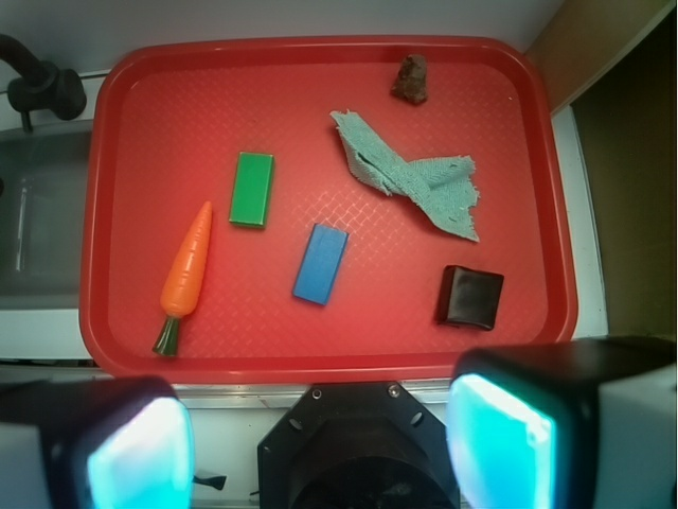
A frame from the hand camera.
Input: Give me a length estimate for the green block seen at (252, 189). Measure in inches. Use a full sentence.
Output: End to end, the green block seen at (252, 189) spans about 2.5in.
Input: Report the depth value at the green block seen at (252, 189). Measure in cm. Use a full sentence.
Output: Looking through the camera, the green block seen at (252, 189) is about 29.1cm away.
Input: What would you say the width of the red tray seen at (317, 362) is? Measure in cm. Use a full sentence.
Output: The real-world width of the red tray seen at (317, 362) is close to 41.4cm.
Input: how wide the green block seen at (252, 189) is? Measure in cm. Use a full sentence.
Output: The estimated width of the green block seen at (252, 189) is 2.9cm.
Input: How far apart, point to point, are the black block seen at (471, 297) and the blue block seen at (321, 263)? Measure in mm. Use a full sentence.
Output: Going straight from the black block seen at (471, 297) to the blue block seen at (321, 263) covers 122mm.
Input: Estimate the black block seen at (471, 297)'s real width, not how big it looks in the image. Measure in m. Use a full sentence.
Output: The black block seen at (471, 297) has a width of 0.046m.
